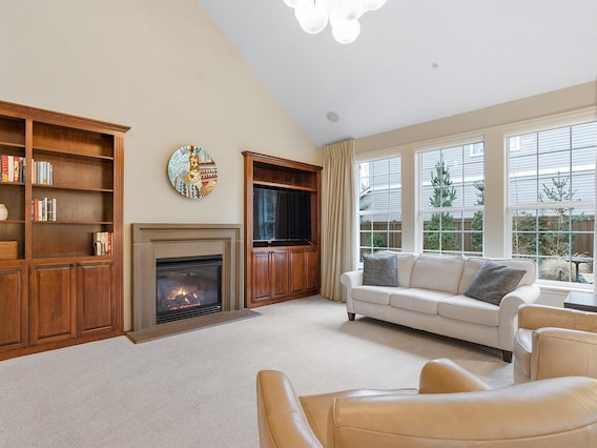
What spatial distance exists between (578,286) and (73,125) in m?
5.60

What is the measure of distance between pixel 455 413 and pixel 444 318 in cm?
313

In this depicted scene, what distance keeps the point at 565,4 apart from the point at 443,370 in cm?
342

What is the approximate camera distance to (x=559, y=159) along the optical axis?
372 cm

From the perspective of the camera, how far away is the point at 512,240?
3999mm

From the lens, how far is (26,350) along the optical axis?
115 inches

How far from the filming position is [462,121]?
4.29 m

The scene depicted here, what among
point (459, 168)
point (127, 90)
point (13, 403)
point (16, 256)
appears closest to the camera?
point (13, 403)

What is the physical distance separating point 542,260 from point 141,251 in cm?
467

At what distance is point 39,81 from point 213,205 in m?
2.28

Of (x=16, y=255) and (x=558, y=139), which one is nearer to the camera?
(x=16, y=255)

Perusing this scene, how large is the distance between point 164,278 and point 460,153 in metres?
4.23

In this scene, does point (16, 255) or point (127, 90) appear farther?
point (127, 90)

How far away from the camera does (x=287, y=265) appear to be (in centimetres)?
530

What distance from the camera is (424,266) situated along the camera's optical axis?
4.18m

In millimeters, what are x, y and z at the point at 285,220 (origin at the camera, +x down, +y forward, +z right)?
(-60, 5386, -232)

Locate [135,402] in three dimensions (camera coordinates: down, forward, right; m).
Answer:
(1.24, 2.18, -1.14)

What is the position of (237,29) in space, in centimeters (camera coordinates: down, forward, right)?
(-267, 438, -85)

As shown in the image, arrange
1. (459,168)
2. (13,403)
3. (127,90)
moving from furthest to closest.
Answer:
1. (459,168)
2. (127,90)
3. (13,403)

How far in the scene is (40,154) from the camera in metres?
3.24

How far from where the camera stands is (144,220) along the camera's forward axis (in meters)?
3.79

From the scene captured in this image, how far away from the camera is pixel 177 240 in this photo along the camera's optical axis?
13.2 ft

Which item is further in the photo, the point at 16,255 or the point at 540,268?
the point at 540,268
